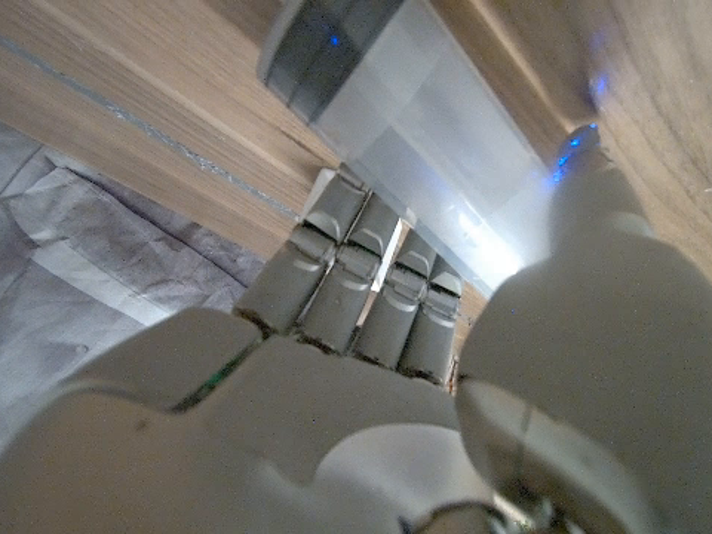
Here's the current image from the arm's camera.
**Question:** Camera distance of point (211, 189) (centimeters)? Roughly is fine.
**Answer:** 36

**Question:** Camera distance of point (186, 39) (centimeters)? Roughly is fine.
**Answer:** 17

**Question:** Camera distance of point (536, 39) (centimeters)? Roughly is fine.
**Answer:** 10

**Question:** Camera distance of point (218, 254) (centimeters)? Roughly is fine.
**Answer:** 55

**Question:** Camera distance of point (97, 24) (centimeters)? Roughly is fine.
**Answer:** 19

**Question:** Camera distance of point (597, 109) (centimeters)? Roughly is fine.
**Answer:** 11

